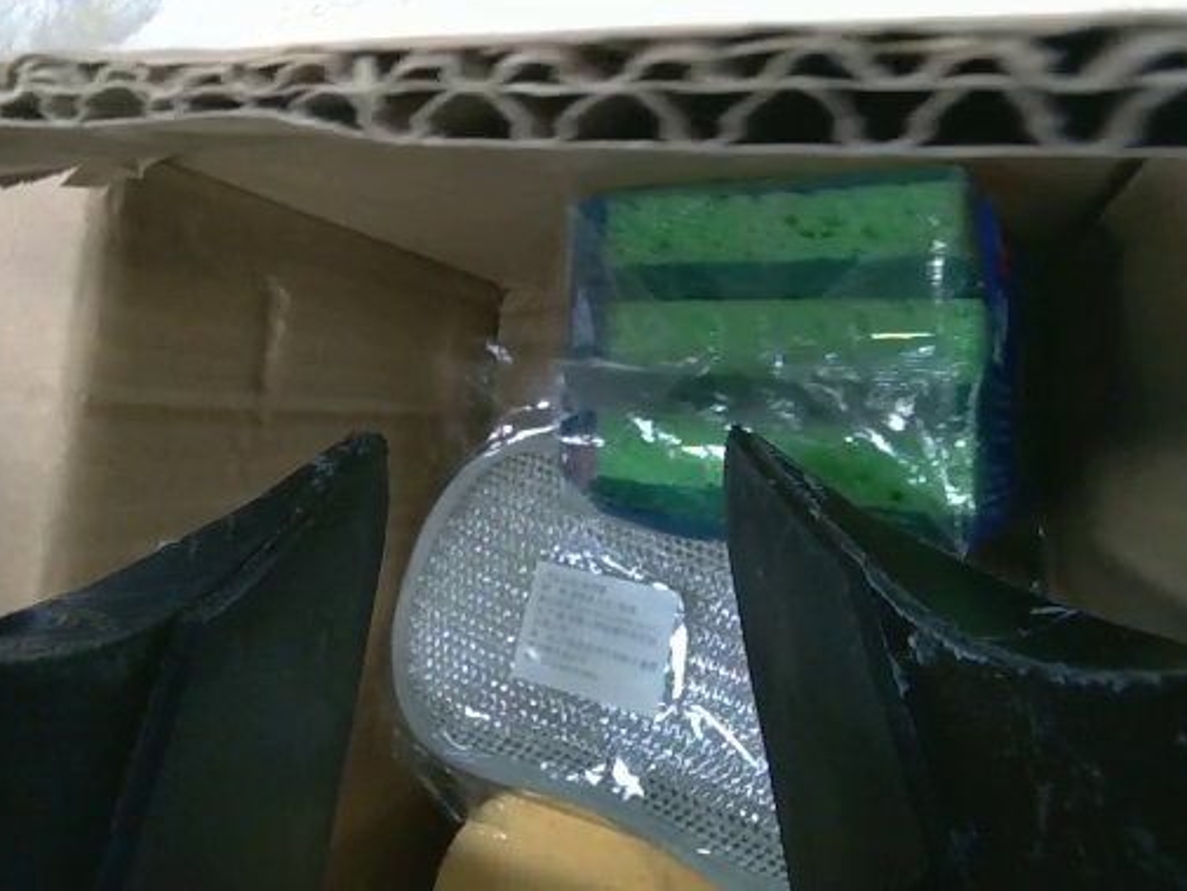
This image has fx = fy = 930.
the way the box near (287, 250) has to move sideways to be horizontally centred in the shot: right.
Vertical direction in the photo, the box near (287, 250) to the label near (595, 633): down.
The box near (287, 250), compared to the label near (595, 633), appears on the left side in the image.
